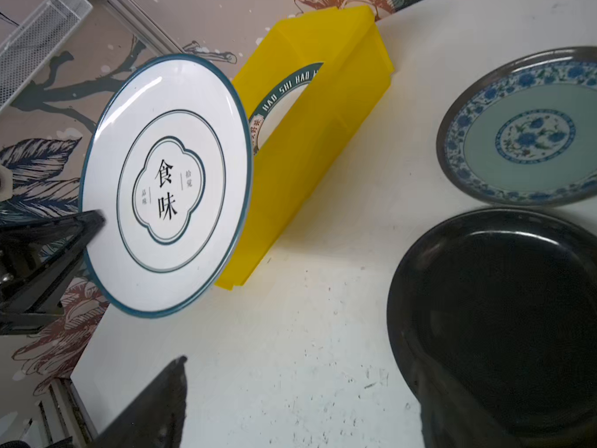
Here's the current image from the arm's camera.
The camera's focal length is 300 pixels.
Pixel column 245, row 184 and pixel column 299, row 277: how much farther off is the second one?

167 mm

How far is pixel column 328, row 91 from me, looking through this camera?

337 mm

Please tell me the depth of the black plate @ column 530, row 324 as seen from the camera.

197 mm

